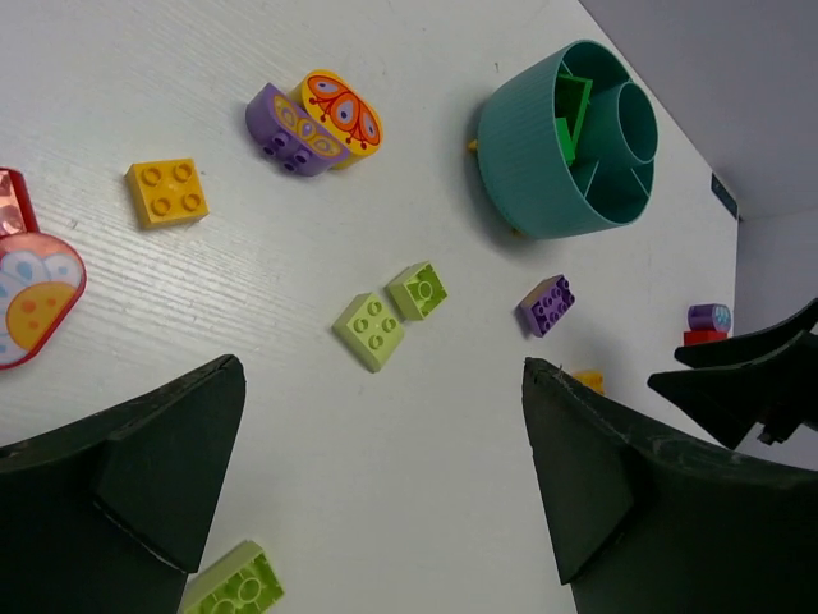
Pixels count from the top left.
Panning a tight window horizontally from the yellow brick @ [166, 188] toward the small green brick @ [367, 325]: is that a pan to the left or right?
right
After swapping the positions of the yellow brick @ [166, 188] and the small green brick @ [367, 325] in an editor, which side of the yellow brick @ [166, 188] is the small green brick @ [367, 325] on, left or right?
left
